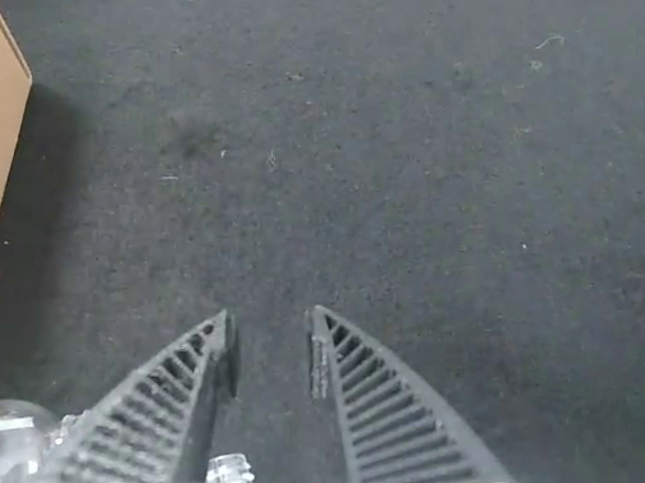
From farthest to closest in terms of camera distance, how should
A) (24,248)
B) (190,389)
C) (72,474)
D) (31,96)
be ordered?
(31,96)
(24,248)
(190,389)
(72,474)

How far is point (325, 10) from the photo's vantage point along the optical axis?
0.946 feet

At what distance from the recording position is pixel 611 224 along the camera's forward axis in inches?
8.88

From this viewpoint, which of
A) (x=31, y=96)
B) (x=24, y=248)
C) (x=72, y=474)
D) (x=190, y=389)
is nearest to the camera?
(x=72, y=474)

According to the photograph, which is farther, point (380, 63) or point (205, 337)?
point (380, 63)

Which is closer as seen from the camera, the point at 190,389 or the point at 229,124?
the point at 190,389

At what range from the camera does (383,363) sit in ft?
0.370

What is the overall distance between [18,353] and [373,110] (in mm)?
170

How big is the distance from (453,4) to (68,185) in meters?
0.199

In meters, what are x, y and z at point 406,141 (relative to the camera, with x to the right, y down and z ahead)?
(0.035, -0.042, 0.247)

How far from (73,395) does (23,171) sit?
103 millimetres

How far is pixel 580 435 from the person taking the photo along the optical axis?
0.185m

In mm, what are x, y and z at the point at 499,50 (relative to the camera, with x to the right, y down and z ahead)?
(81, -87, 273)

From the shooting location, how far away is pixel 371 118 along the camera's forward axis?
0.253 meters

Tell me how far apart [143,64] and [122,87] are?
1.7 centimetres

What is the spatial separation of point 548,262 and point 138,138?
172 mm

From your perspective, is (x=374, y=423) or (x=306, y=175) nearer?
(x=374, y=423)

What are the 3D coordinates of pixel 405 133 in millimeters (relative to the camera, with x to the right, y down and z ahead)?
(35, -46, 249)

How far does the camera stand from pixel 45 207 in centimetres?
23.0

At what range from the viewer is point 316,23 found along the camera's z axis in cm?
28.4

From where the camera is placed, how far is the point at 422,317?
206mm

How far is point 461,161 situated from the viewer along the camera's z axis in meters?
0.241

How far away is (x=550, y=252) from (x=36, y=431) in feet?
0.597
